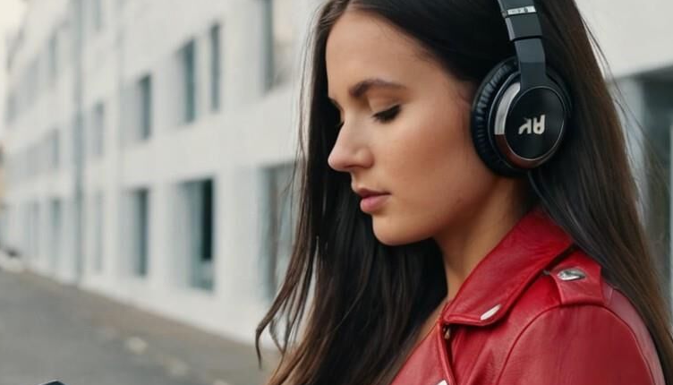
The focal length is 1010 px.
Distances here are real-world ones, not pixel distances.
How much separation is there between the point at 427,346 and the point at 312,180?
0.60 m

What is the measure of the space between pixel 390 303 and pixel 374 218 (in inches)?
18.4

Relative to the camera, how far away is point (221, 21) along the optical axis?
19228 mm

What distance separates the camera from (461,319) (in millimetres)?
1378

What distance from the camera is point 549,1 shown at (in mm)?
1507

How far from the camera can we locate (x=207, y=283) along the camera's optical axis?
20.5 m

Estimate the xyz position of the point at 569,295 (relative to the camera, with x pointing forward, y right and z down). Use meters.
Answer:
(1.27, 0.28, 0.13)

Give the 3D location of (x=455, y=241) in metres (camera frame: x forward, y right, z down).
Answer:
(1.60, 0.18, 0.08)

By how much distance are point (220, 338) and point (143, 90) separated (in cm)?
1147

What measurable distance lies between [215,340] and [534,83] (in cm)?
1549

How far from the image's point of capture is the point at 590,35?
62.9 inches

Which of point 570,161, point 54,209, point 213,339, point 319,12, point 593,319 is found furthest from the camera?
point 54,209

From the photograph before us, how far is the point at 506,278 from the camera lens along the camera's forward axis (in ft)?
4.58

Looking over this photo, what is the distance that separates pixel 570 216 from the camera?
144cm

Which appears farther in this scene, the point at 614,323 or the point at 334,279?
the point at 334,279

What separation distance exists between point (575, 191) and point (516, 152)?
0.37 ft

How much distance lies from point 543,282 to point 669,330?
21 centimetres

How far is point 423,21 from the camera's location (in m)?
1.45

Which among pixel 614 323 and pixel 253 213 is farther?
pixel 253 213

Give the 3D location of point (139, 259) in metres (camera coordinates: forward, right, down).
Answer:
(26.66, -5.26, 1.78)

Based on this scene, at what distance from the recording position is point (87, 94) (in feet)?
110

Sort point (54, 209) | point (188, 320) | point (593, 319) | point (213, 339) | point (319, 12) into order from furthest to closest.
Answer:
point (54, 209) > point (188, 320) > point (213, 339) > point (319, 12) > point (593, 319)

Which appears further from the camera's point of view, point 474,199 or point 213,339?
point 213,339
